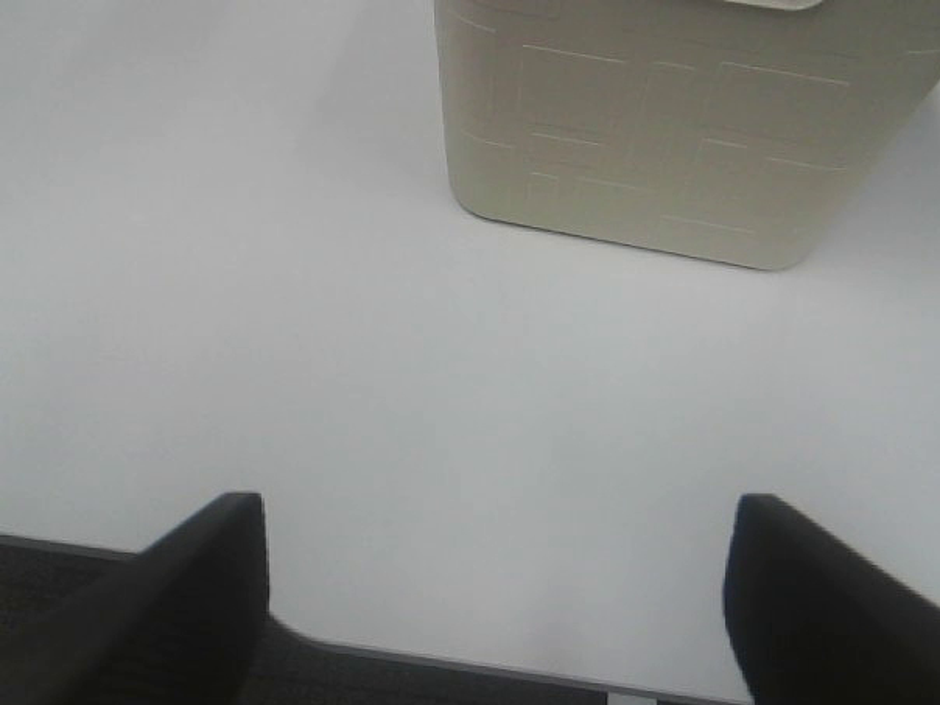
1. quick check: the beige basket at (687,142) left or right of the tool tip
Right
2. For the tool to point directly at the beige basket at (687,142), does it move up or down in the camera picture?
Up
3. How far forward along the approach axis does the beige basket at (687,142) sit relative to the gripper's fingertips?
30.3 cm
